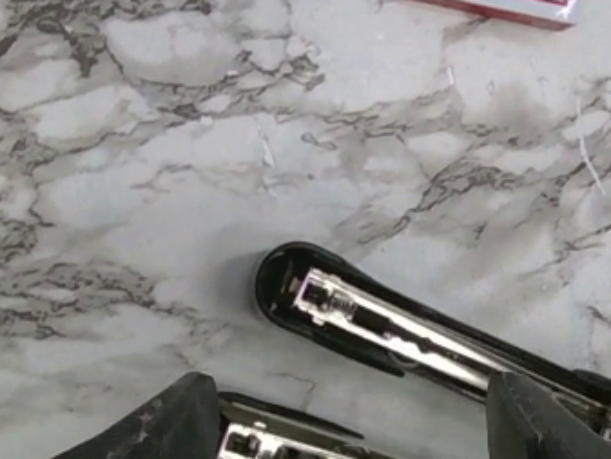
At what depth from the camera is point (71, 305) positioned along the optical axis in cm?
24.4

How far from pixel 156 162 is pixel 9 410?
0.282 feet

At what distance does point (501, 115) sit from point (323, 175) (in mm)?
74

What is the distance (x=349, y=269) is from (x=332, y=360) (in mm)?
41

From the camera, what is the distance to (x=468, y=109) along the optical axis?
0.286 metres

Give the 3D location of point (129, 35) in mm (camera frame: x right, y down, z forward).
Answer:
(-52, -58, 250)

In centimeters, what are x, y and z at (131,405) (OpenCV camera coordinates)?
(-5.3, 5.5, 24.9)

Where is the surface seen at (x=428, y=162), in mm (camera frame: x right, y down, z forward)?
(45, -24, 281)

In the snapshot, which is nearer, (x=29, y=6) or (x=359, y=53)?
(x=29, y=6)

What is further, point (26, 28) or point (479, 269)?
point (479, 269)

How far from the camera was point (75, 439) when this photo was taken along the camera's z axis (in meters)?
0.244

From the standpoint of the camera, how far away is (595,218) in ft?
0.995

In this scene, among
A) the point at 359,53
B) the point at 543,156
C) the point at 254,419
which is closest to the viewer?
the point at 254,419

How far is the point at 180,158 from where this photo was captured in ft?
0.835

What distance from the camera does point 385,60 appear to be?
0.276 m

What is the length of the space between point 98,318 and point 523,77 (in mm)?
174

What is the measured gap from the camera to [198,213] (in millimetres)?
256

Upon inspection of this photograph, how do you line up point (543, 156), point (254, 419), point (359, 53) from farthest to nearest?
point (543, 156), point (359, 53), point (254, 419)

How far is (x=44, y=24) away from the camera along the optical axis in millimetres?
243

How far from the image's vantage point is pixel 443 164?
28.3 centimetres

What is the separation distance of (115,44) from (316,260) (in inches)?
3.51

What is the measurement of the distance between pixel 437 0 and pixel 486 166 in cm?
6.1

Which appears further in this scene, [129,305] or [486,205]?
[486,205]
